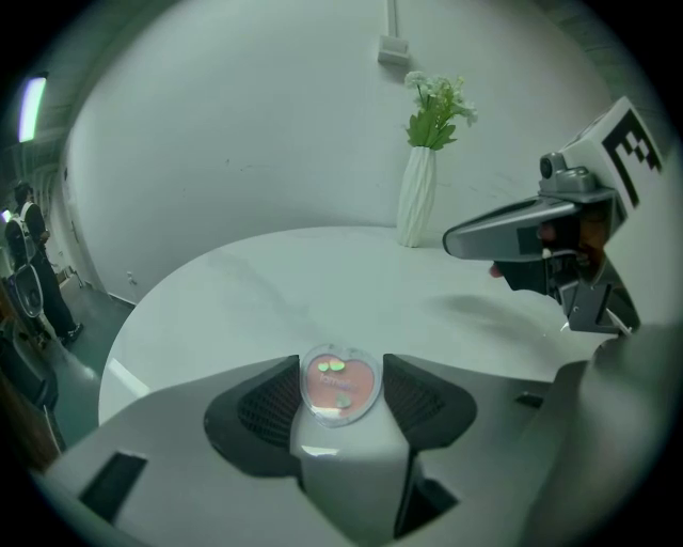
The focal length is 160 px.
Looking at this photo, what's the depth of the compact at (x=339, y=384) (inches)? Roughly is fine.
4 in or so.
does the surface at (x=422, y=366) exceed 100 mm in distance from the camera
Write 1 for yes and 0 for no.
0
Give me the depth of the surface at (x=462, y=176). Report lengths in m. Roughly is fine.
Depth: 0.42 m.
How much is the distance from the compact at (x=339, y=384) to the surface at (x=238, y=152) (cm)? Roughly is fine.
The distance is about 67 cm.
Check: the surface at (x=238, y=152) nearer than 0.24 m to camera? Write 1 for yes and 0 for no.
0
